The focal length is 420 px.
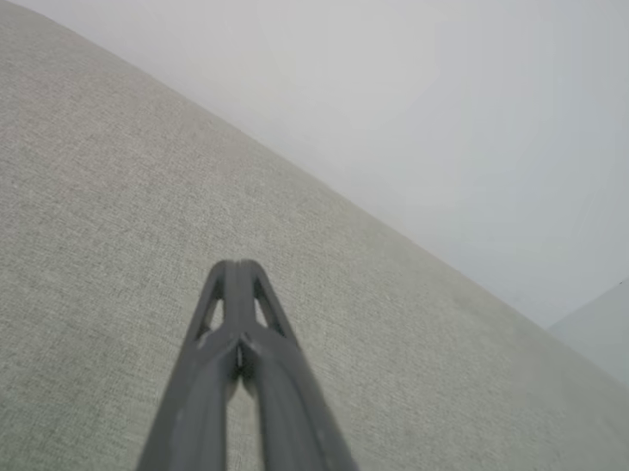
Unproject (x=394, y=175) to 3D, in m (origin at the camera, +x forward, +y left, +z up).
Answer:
(0.661, -0.116, 0.091)

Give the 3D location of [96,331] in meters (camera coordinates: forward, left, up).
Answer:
(0.179, 0.097, -0.044)

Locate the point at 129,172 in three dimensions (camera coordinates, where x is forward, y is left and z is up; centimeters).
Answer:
(26.4, 12.3, 4.2)

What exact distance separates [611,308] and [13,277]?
38.42 inches

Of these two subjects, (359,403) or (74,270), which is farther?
(359,403)

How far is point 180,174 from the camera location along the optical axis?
0.977 ft

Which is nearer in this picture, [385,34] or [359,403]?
[359,403]

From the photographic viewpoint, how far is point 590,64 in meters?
0.581

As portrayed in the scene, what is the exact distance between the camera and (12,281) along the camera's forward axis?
0.546 feet

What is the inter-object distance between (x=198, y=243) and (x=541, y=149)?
572mm

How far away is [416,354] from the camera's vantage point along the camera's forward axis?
32.3 centimetres

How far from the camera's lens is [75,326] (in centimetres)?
17.4

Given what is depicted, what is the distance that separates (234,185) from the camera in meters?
0.333

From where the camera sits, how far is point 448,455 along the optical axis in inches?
10.78

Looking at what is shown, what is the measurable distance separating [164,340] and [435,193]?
1.846 ft

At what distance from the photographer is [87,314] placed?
0.590ft

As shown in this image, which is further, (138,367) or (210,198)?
(210,198)

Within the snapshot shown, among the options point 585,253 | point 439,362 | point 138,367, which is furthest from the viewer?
point 585,253

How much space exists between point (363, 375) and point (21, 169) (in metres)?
0.234

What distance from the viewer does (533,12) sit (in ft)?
1.751

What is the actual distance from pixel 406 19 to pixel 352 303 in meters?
0.388

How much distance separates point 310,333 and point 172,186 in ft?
0.442

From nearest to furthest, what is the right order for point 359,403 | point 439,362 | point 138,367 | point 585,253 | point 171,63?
point 138,367 → point 359,403 → point 439,362 → point 171,63 → point 585,253
